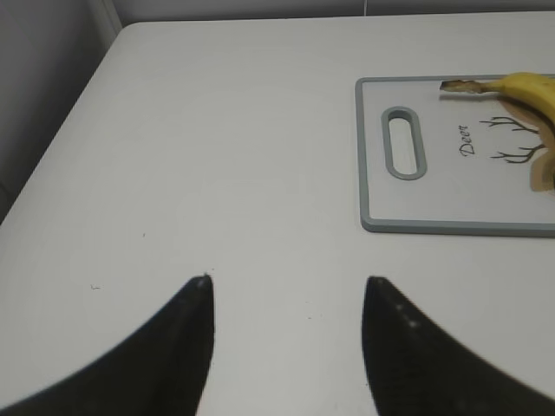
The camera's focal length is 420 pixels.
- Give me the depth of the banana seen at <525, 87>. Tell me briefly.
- Around 46.2 centimetres.
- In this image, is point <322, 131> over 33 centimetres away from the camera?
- yep
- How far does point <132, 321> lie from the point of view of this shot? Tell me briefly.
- Its depth is about 36.3 centimetres.
